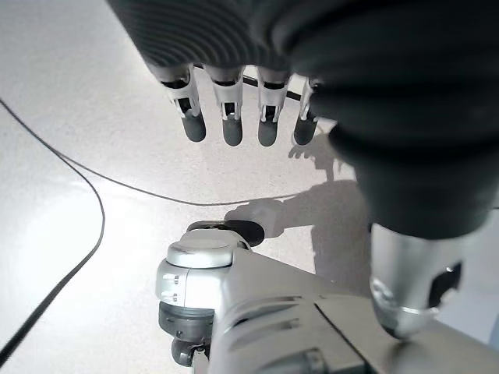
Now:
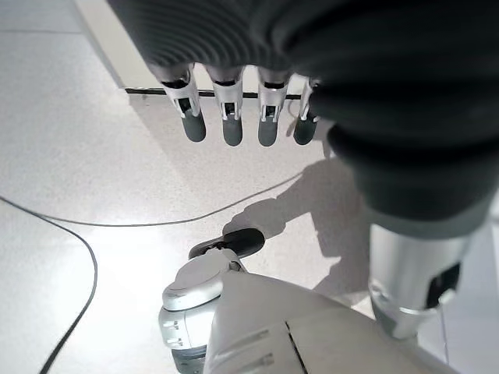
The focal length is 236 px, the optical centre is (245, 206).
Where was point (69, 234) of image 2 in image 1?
[78, 177]
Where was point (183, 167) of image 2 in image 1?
[205, 145]
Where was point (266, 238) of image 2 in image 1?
[265, 236]
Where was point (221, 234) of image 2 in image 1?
[223, 219]
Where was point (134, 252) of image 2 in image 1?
[135, 213]
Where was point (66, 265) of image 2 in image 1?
[65, 205]
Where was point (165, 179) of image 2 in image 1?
[185, 151]
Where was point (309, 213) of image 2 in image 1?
[310, 226]
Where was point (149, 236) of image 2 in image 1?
[154, 201]
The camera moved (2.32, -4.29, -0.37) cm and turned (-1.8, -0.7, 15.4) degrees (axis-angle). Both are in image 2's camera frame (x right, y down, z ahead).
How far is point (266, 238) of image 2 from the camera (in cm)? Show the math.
Same point in image 1: (265, 236)
Lens distortion: small
Corrected for the turn = (265, 236) rotated by (1.8, 0.7, -15.4) degrees = (274, 222)
Shift in y = 222 − 238 = -16 px
Pixels from centre = 222 − 206 = 16 px
Depth = (focal length × move down − pixels from centre × move ahead) / shift = (236 × (-4.29) − 16 × (-0.37)) / (-16) = (-1012.44 − (-5.92)) / (-16) = -1006.52 / (-16) = 62.9 cm
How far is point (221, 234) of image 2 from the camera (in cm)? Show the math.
Same point in image 1: (223, 219)
Lens distortion: small
Corrected for the turn = (223, 219) rotated by (1.8, 0.7, -15.4) degrees = (229, 217)
Shift in y = 217 − 234 = -17 px
Pixels from centre = 217 − 206 = 11 px
Depth = (focal length × move down − pixels from centre × move ahead) / shift = (236 × (-4.29) − 11 × (-0.37)) / (-17) = (-1012.44 − (-4.07)) / (-17) = -1008.37 / (-17) = 59.3 cm
